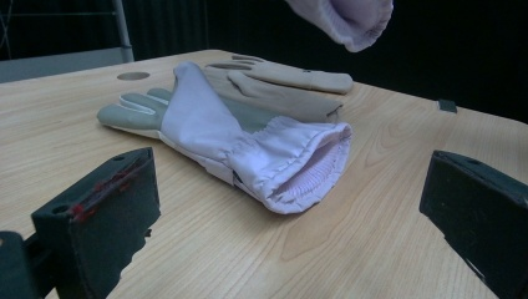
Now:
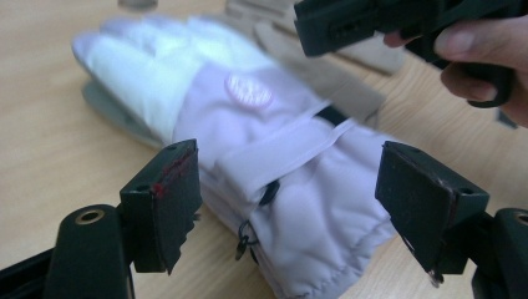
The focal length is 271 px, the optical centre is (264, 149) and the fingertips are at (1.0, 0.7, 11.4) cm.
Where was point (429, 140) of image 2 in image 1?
[385, 124]
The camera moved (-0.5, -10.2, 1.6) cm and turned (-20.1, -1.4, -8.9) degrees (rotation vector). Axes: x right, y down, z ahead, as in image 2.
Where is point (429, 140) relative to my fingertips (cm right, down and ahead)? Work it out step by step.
In image 1: (385, 124)
Lens distortion: small
Corrected for the turn = (385, 124) rotated by (20.1, 1.4, 8.9) degrees = (415, 43)
Disparity in y = 43 - 140 = -97 px
Pixels from centre = 43 - 149 = -106 px
Depth = (focal length * move down - pixels from centre * move ahead) / disparity = (271 * (-10.2) - (-106) * 1.6) / (-97) = (-2764.2 - (-169.6)) / (-97) = -2594.6 / (-97) = 26.7 cm
Right of the camera: about 16.4 cm
Down from the camera: about -1.0 cm
Offset = (right, down, depth) - fingertips = (16.4, -1.0, 26.7) - (1.0, 0.7, 11.4) = (15.4, -1.7, 15.3) cm
Would the fingertips close on that exact spot? no
